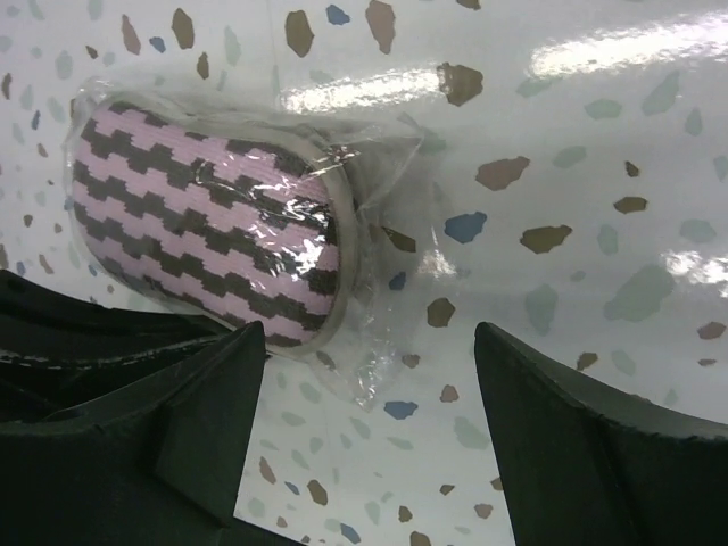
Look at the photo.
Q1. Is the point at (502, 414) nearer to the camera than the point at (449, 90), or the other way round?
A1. The point at (502, 414).

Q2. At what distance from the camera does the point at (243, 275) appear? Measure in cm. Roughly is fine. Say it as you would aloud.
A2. Eighteen centimetres.

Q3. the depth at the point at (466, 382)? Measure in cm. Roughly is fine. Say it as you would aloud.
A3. Twenty-one centimetres.

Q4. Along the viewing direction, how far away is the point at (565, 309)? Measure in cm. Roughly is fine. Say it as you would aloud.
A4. Eighteen centimetres.

